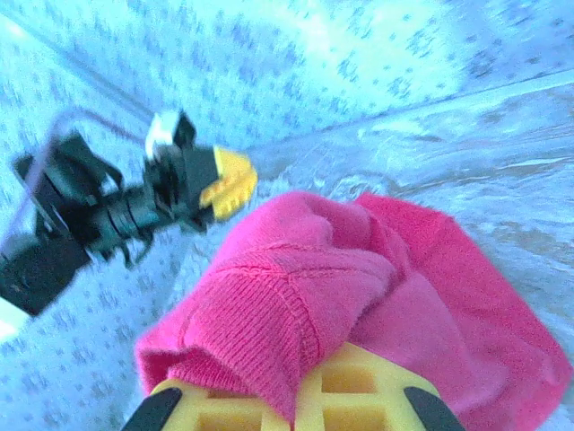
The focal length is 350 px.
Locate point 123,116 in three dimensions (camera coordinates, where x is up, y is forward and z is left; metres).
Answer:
(0.224, 0.782, 0.370)

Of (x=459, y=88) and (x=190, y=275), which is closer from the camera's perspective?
(x=459, y=88)

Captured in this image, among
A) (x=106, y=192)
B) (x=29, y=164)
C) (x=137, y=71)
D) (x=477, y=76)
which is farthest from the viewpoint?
(x=137, y=71)

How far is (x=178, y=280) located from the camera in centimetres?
77.6

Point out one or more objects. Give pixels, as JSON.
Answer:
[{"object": "shirt", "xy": [421, 296]}]

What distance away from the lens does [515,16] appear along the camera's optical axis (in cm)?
40.5

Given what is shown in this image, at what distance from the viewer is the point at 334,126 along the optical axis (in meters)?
0.675

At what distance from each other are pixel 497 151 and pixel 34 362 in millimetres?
840

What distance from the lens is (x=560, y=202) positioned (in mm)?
373

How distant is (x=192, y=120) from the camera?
31.97 inches

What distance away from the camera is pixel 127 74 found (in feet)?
2.329

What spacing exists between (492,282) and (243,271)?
353 mm

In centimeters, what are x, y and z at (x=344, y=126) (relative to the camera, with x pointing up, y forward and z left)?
(16.7, 65.0, -10.5)

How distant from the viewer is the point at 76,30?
629mm

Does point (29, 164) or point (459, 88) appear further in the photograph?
point (459, 88)

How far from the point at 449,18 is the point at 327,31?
6.22 inches

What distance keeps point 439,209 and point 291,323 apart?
438 mm

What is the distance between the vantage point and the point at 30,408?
63.5 centimetres
